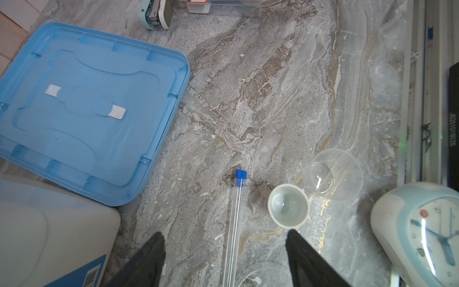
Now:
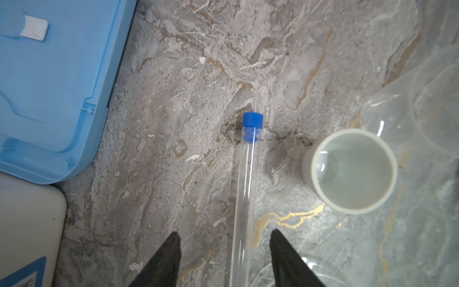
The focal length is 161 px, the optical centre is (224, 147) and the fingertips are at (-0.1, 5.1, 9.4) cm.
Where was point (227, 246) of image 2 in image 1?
[223, 254]
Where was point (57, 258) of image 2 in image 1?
[108, 259]
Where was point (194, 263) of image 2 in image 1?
[201, 266]
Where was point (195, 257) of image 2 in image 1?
[201, 261]
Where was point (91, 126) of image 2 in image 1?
[146, 172]
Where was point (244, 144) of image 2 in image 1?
[236, 187]
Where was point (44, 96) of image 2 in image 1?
[116, 151]
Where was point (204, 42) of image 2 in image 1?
[215, 127]
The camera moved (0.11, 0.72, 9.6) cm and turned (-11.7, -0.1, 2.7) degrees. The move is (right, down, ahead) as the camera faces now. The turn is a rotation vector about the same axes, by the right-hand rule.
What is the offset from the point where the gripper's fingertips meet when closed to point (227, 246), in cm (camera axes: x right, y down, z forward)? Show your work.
In image 1: (223, 254)
Lens distortion: small, but non-square pixels can throw off triangulation
Depth by eye ≈ 13.3 cm
Right of the camera ≈ 0.3 cm
Down from the camera ≈ 7.6 cm
From the fingertips = (right, down, depth) - fingertips = (0.3, 7.6, 13.3) - (-0.1, 5.1, 9.4) = (0.4, 2.5, 3.9) cm
Between the fingers? no
